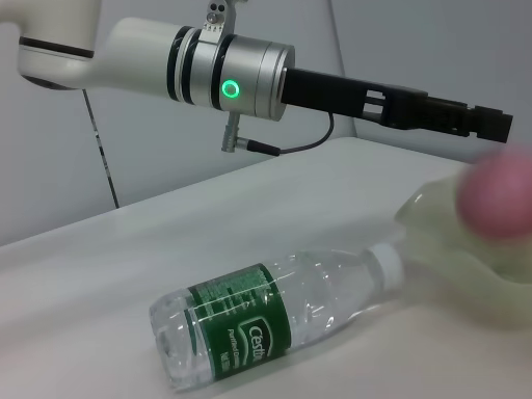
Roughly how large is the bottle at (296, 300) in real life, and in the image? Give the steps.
True span ~ 17.9 cm
Endpoints: (158, 349), (401, 263)
Span in pixels = sqrt((401 - 158)**2 + (349 - 263)**2) = 258 px
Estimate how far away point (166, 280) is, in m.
0.586
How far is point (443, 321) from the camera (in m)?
0.423
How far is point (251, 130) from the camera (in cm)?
90.7
